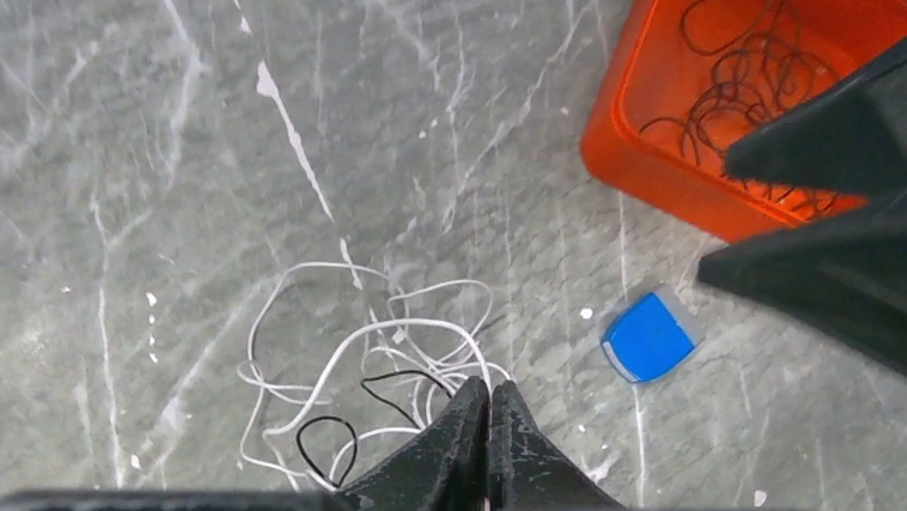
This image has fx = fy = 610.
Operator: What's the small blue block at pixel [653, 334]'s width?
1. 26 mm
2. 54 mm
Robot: 2
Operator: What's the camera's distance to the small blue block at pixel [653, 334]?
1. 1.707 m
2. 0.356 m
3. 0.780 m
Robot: 2
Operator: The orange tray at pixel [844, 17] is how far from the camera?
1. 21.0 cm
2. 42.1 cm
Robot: 2
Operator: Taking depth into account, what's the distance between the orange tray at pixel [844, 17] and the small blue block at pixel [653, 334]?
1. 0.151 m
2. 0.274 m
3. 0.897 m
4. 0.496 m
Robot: 2
